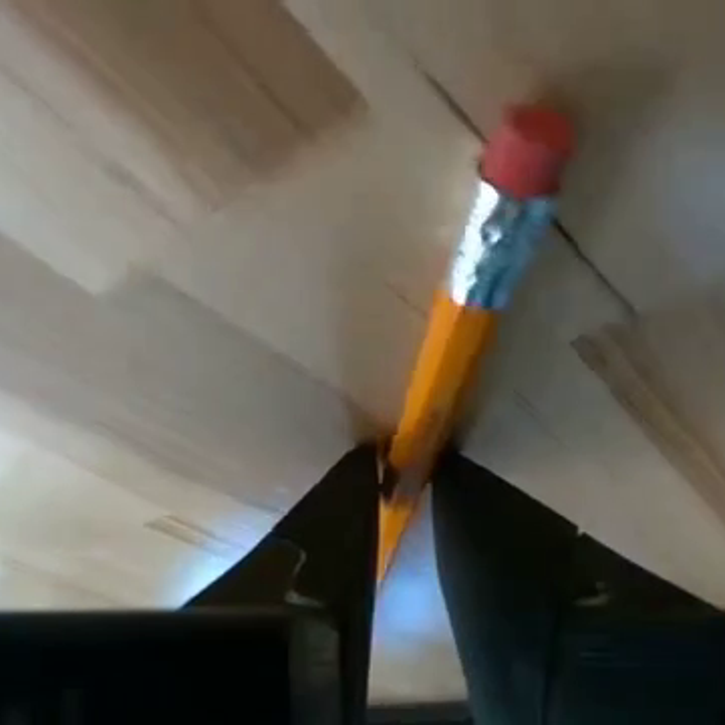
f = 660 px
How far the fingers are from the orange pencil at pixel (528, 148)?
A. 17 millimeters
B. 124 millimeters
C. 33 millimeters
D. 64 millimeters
D
